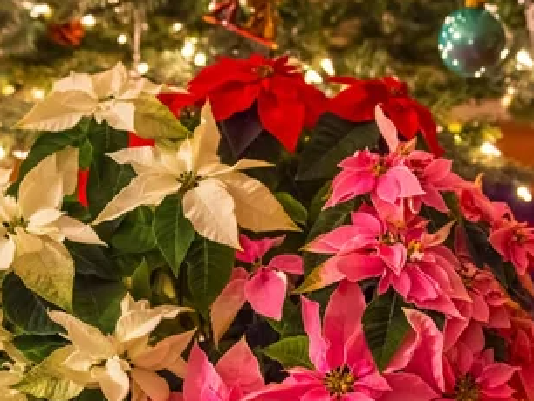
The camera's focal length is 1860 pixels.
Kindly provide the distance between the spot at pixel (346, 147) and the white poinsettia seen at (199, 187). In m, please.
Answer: 0.14
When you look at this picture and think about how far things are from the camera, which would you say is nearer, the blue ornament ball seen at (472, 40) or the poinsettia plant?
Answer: poinsettia plant
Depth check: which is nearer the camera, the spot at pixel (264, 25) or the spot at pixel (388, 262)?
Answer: spot at pixel (388, 262)
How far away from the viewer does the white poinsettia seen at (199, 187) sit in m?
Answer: 1.33
